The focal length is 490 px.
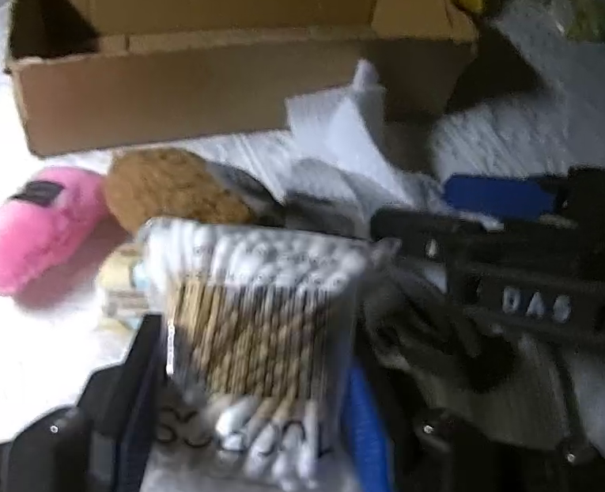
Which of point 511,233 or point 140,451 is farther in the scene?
point 511,233

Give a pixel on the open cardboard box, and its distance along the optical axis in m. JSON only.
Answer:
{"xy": [220, 86], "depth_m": 0.225}

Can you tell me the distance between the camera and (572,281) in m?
0.115

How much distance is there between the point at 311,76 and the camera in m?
0.239

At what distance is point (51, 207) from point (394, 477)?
6.42 inches

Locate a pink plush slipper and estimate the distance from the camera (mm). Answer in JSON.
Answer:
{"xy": [42, 236], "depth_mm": 171}

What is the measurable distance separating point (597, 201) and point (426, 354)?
0.321ft

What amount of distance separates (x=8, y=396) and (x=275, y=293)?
0.128 m

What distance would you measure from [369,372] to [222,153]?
0.605 feet

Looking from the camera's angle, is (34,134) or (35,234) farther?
(34,134)

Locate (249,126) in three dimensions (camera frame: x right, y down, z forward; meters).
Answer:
(-0.029, -0.066, 0.264)

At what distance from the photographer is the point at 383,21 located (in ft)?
1.128

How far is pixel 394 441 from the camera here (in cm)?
7.7

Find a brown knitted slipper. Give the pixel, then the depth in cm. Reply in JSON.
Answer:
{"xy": [176, 189], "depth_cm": 17.7}

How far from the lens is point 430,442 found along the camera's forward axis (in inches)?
3.07

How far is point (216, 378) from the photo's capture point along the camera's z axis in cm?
10.6

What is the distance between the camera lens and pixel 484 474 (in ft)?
0.224

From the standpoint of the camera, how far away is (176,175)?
0.181 meters

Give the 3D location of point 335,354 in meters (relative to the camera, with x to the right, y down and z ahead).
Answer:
(0.008, 0.025, 0.110)

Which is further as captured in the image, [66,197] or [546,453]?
[66,197]
